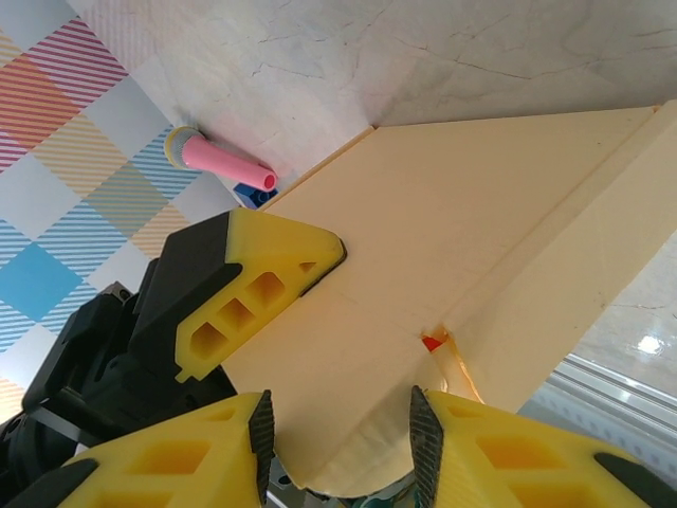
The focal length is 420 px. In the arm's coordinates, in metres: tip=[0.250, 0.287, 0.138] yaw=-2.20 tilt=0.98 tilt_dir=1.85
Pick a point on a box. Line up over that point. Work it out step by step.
Box: at (464, 233)
Going straight down, the gripper lands at: (617, 81)
Offset right in the picture ≈ -0.006 m
Offset up in the picture ≈ -0.013 m
Picture right, in the arm's axes = (cos(yaw), sin(yaw)) = (cos(-2.20), sin(-2.20)) = (-0.589, -0.808)
Picture up, in the arm's axes = (-sin(yaw), cos(yaw)) = (0.808, -0.589)
Move = offset right × picture right + offset up × picture up = -0.006 × (-0.589, -0.808) + (-0.013) × (0.808, -0.589) = (-0.007, 0.013) m
Goal = tip + move = (0.250, 0.287) + (-0.007, 0.013) = (0.243, 0.300) m
Distance to move = √((-0.007)² + 0.013²) = 0.015 m
Lined up before moving (within 0.02 m)? 0.015 < 0.02, so yes
